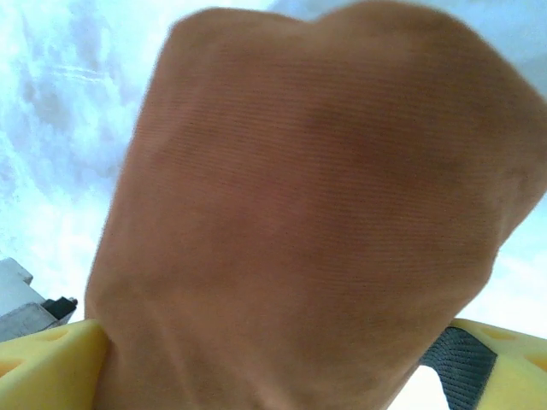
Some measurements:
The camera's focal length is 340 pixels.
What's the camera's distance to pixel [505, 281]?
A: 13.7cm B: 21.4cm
A
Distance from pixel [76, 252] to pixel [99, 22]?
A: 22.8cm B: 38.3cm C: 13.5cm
A
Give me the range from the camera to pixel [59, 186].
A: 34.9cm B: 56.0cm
A
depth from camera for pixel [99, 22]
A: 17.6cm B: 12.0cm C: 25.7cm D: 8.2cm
C
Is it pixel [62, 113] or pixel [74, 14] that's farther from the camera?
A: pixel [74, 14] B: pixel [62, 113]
B
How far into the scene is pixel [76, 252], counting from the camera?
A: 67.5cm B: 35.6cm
B
